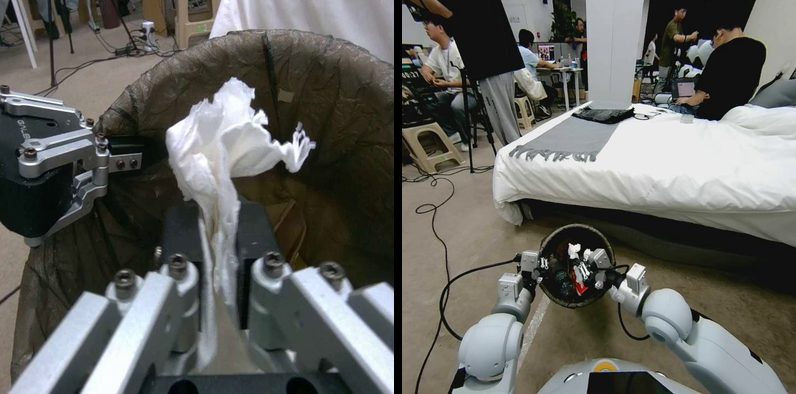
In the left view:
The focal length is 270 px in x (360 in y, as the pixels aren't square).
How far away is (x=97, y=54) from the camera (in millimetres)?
1812

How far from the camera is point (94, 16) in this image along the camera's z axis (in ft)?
7.265

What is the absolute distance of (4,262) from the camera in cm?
65.5

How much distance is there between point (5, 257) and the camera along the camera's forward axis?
2.183 ft

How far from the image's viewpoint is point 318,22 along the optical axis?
1.495 feet

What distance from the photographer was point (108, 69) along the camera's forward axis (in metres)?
1.624

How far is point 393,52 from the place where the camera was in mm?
360
